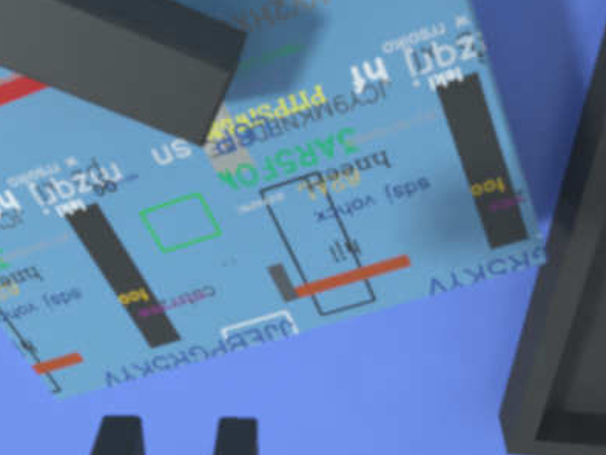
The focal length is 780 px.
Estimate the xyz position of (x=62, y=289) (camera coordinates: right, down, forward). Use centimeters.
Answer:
(-6.5, 1.7, 21.4)

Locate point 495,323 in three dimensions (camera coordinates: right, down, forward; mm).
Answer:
(62, 31, 251)

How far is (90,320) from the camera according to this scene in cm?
22.0

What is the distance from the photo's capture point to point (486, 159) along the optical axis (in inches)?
7.33

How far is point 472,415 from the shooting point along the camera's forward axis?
0.274 meters

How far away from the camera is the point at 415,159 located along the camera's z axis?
0.187 metres

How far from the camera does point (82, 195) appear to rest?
19.7 cm

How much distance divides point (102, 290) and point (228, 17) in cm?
8.6

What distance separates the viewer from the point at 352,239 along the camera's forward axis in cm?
20.1

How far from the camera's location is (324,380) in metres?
0.268

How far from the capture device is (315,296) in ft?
0.694

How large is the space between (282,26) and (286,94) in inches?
0.64
